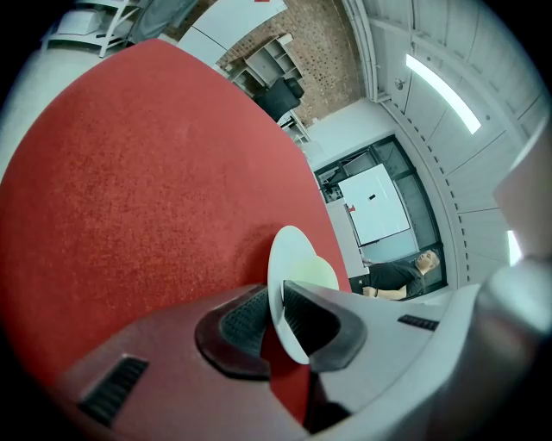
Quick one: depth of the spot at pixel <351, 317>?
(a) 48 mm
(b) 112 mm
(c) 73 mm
a
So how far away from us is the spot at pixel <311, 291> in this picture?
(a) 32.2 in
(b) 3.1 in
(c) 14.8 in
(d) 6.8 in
b
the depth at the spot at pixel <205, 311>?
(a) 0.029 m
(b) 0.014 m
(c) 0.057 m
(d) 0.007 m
c
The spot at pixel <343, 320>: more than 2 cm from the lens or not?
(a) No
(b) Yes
b
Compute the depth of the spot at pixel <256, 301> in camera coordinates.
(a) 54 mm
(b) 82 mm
b
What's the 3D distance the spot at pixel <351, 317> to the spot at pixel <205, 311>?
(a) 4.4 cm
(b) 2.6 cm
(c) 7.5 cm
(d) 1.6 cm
c
